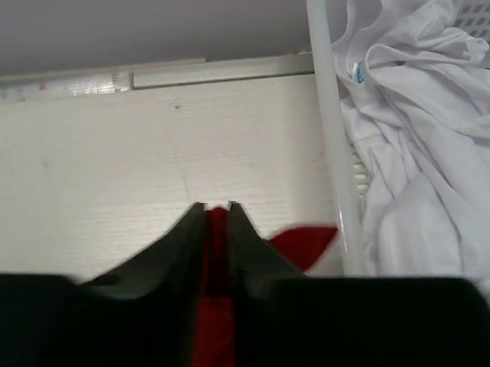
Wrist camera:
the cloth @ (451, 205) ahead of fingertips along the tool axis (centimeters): 7.8
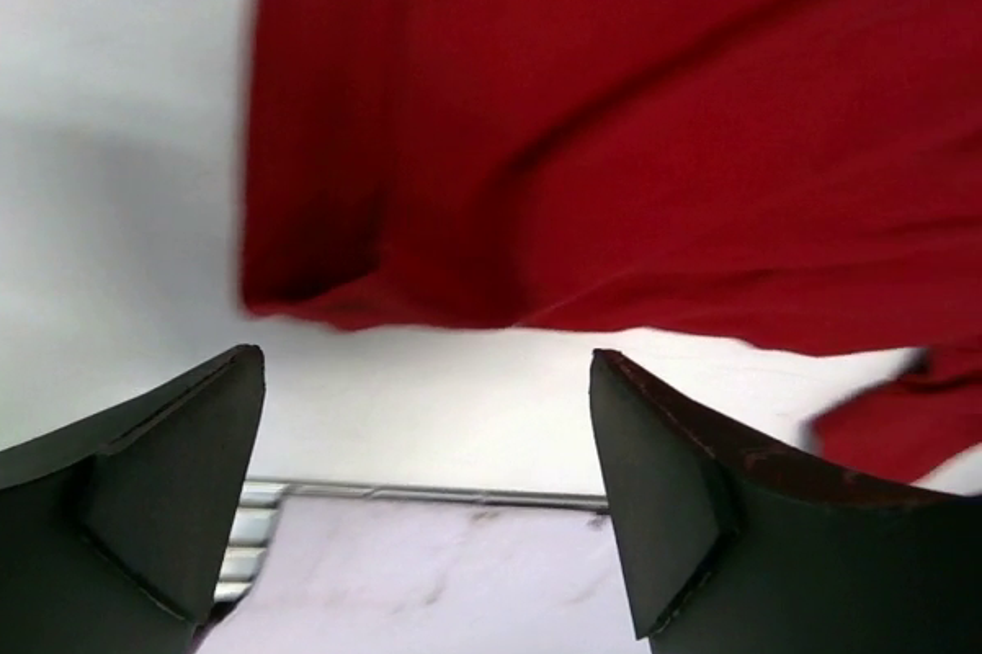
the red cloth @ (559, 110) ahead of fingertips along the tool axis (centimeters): 7.6
